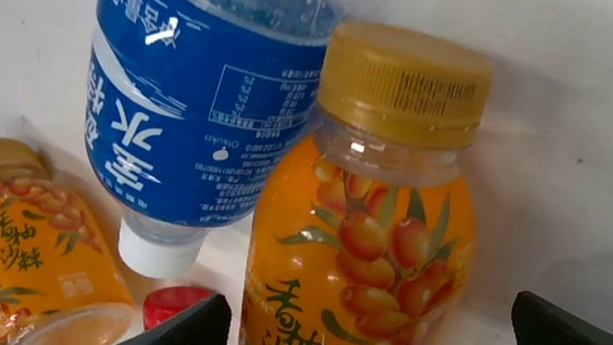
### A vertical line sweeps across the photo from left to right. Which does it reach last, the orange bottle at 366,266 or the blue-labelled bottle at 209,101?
The orange bottle

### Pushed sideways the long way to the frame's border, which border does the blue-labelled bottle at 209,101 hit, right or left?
Right

